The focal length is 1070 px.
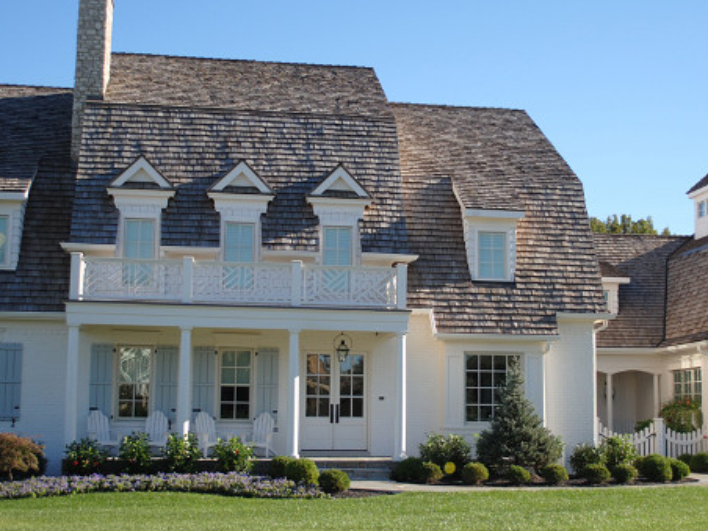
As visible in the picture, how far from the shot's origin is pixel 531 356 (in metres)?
24.7

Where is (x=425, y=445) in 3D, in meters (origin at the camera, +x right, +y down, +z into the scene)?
(1.52, 3.84, 22.81)

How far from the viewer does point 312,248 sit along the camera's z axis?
24.3m

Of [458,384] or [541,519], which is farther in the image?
[458,384]

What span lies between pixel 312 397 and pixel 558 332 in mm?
5942

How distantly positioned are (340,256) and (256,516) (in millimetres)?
9055

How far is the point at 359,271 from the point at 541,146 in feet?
27.4

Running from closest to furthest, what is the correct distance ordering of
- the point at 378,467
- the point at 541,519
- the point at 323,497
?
1. the point at 541,519
2. the point at 323,497
3. the point at 378,467

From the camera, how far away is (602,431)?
2577cm

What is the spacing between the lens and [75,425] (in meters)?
22.2

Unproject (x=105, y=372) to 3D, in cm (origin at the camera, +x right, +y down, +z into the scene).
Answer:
(-542, 233, 2374)

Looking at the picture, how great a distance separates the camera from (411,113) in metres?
30.3

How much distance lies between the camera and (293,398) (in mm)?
22693

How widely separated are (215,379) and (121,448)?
10.5ft

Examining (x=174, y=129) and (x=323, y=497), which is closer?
(x=323, y=497)

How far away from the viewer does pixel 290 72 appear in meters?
29.8

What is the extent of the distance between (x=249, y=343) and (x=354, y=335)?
242 cm

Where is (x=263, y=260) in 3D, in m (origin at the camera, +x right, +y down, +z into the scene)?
(-2.04, -0.11, 24.35)

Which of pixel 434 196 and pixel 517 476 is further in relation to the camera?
pixel 434 196

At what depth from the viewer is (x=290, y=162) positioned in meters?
25.6

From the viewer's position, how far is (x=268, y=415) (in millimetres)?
23105

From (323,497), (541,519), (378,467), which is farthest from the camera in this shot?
(378,467)

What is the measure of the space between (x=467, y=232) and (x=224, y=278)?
20.3 ft
